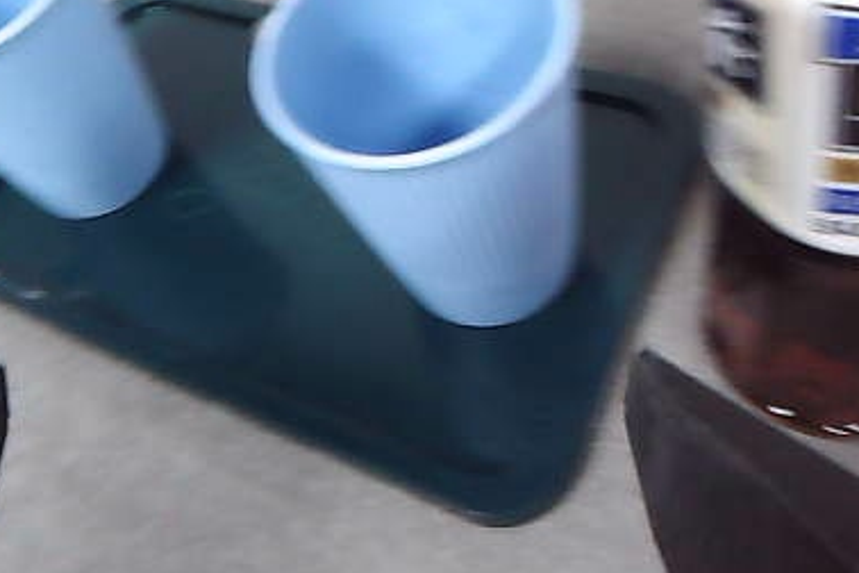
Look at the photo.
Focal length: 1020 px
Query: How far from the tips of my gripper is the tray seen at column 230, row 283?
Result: 24.1 cm
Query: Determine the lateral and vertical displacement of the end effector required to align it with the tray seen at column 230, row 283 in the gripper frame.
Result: left 3.1 cm / down 10.5 cm
